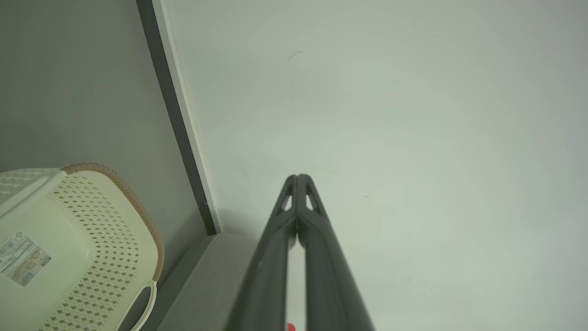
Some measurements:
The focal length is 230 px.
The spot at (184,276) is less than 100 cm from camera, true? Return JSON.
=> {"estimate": true}
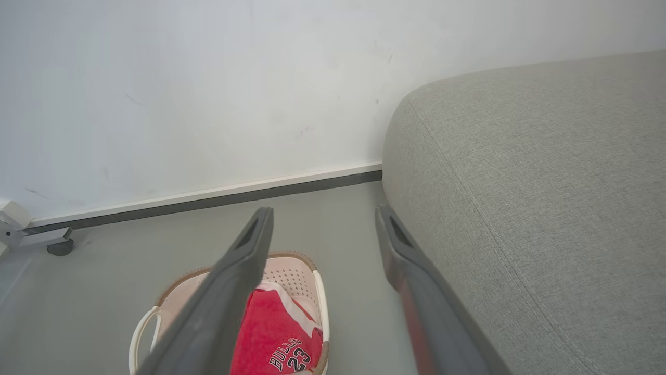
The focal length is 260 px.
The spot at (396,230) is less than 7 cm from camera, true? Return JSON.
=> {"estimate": false}
